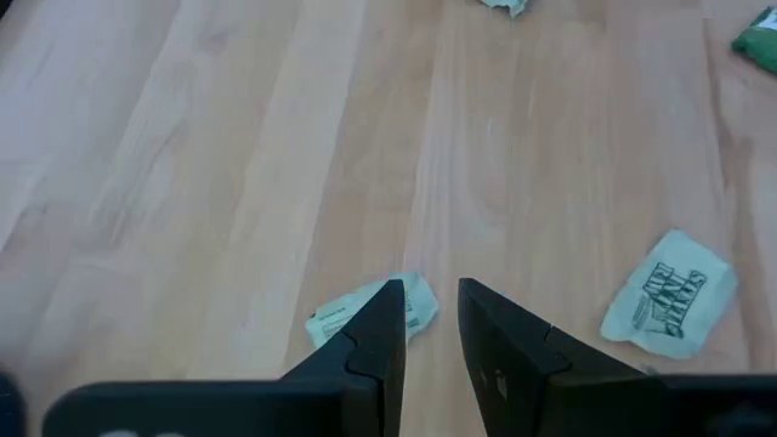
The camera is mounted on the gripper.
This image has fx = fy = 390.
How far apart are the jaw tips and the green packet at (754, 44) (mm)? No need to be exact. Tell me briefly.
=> Around 217 millimetres to the green packet at (754, 44).
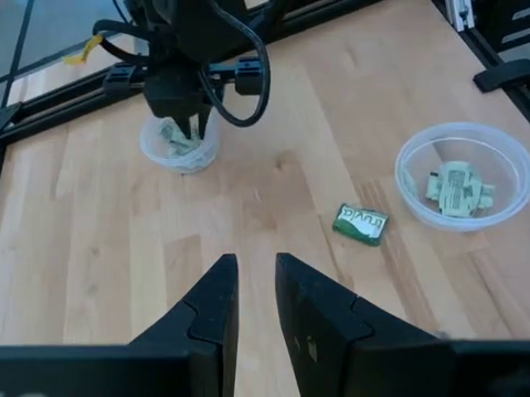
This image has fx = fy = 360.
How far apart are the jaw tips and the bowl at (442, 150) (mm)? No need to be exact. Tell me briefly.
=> Around 367 millimetres to the bowl at (442, 150).
